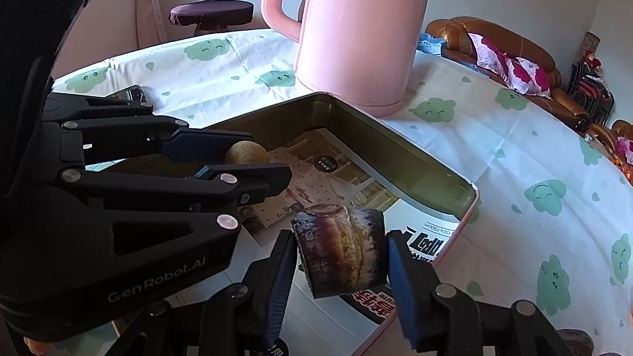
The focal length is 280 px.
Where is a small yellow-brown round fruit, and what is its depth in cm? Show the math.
Position in the image: (248, 153)
Edges: (226, 152), (267, 152)
Apparent size = 267 - 226 = 41 px
True size ~ 2.2 cm
Distance from the camera = focal length * true size / apparent size = 280 * 2.2 / 41 = 15.0 cm
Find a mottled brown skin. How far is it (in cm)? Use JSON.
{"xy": [342, 250], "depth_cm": 10.3}
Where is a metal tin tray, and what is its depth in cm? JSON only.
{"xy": [380, 144], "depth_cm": 20.9}
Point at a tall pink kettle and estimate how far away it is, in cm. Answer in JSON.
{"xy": [362, 5], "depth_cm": 23.7}
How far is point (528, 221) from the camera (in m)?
0.218
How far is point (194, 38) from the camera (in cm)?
34.0
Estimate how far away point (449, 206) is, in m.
0.182
